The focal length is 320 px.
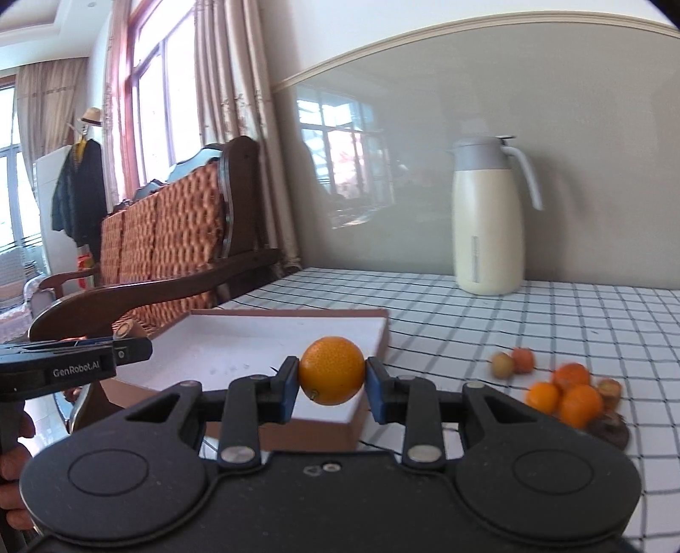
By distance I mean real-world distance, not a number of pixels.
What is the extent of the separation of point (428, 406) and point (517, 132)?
0.647m

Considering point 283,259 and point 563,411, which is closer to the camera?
point 563,411

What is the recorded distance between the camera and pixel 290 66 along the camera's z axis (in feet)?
2.567

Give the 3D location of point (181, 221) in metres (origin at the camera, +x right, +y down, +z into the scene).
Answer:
(-0.495, -0.222, 0.932)

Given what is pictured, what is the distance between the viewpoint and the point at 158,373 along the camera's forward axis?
0.395 metres

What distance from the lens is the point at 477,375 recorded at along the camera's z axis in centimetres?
31.2

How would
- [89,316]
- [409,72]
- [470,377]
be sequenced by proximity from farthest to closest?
[409,72] → [89,316] → [470,377]

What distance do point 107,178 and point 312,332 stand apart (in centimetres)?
216.6

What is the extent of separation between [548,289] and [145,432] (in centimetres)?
61.6

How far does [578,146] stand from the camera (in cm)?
43.2

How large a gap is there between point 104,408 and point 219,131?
85.8cm

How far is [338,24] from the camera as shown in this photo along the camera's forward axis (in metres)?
0.646

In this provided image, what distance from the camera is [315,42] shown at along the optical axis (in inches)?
27.80

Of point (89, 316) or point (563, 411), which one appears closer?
point (563, 411)

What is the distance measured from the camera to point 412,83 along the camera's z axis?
0.594m

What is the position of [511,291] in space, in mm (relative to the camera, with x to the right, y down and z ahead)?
(314, 2, 502)

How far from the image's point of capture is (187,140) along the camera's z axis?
4.384ft

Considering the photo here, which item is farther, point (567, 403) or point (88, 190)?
point (88, 190)

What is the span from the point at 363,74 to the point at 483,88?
303mm

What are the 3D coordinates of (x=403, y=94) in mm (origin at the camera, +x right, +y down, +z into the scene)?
(160, -450, 617)

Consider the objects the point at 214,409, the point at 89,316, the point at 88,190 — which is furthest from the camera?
the point at 88,190

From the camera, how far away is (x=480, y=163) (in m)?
0.460

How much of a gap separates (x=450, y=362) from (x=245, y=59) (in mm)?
987
